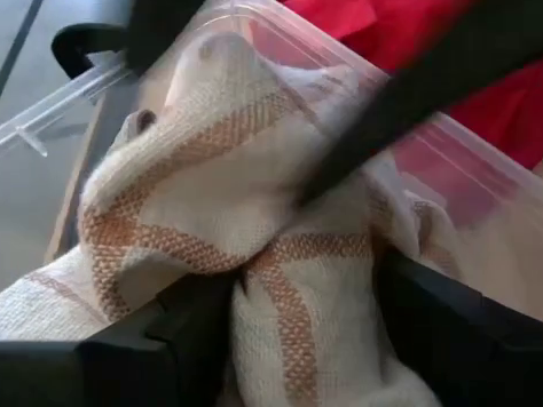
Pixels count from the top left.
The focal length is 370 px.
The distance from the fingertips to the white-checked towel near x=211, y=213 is 0.036 m.
